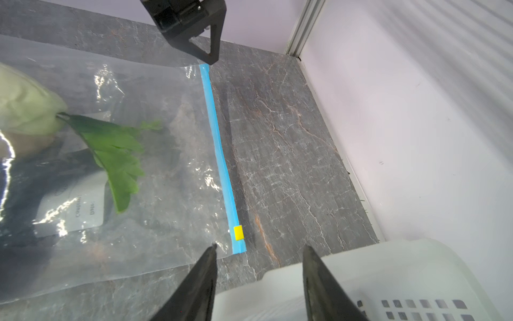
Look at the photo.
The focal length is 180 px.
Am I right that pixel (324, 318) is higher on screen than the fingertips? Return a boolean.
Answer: False
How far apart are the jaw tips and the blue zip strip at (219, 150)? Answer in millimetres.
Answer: 195
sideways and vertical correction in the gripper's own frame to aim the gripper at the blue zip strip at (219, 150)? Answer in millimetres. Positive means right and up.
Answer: -57, -30
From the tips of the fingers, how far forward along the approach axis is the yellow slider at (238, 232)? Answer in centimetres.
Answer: 9.0
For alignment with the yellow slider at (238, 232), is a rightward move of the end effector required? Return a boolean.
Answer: False
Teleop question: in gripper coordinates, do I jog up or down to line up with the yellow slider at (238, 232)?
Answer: down
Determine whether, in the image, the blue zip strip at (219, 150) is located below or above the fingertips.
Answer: Above
